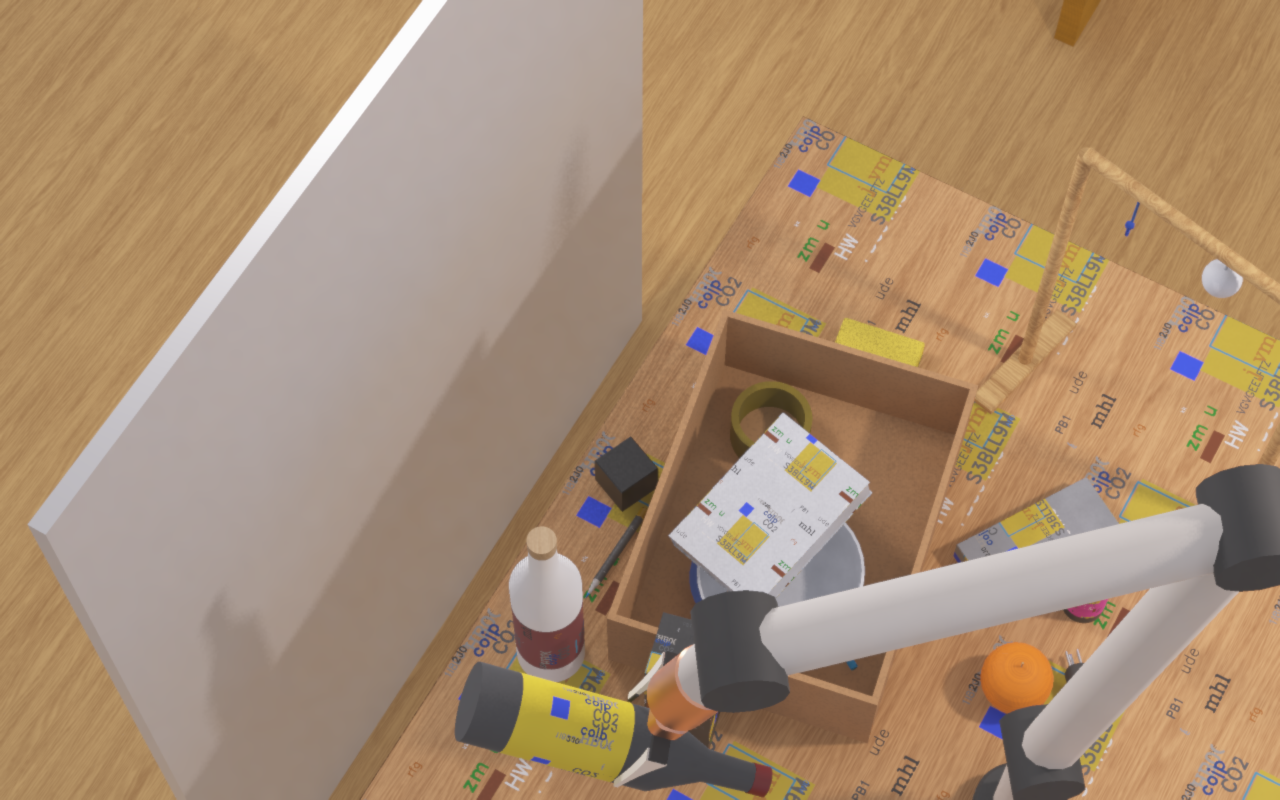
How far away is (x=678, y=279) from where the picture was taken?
3770 millimetres

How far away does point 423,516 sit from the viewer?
10.414 feet

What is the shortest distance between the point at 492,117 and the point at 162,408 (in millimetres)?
620

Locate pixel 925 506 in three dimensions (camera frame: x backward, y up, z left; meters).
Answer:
(-2.761, -0.122, -0.326)

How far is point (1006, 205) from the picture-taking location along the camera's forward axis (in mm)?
3833

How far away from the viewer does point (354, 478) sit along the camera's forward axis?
2855 mm

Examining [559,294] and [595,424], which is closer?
[559,294]

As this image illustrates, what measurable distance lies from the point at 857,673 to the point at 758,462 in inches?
10.21

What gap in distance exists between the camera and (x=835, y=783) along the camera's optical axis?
2.613 metres

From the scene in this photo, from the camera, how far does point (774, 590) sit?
102.58 inches

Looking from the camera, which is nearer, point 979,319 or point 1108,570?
point 1108,570

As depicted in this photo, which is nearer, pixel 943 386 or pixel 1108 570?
pixel 1108 570

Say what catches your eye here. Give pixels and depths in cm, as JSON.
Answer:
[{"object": "bottle", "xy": [586, 733], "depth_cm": 221.8}, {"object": "book", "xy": [771, 511], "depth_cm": 262.4}]

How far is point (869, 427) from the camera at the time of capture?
9.211ft

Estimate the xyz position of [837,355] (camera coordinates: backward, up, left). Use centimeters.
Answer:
(-273.4, 5.0, -22.4)

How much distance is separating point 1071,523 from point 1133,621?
0.602 m

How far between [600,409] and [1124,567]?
1785mm

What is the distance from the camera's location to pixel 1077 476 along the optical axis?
2782 mm
